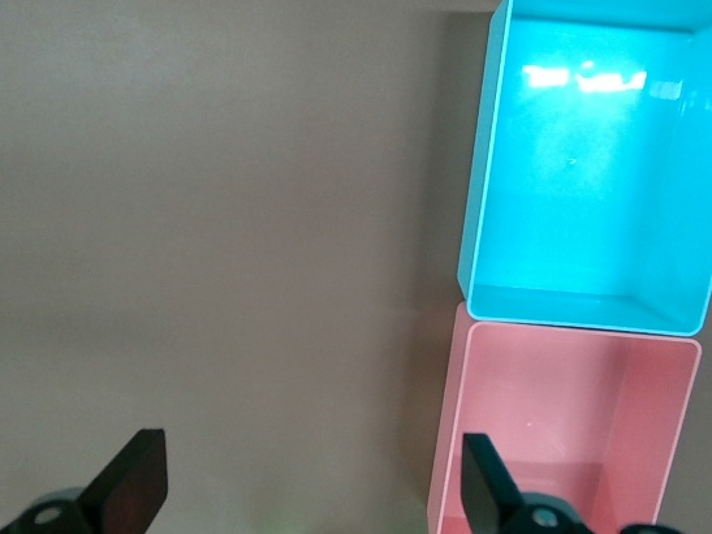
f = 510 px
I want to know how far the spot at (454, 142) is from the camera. 55.9 cm
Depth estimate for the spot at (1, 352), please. 61.6 cm
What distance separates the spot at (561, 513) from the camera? 10.6 cm
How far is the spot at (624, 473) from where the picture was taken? 61.6 cm
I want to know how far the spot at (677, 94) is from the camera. 54.6 cm
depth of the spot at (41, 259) 58.8 cm
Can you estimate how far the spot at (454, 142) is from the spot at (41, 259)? 50.1 cm
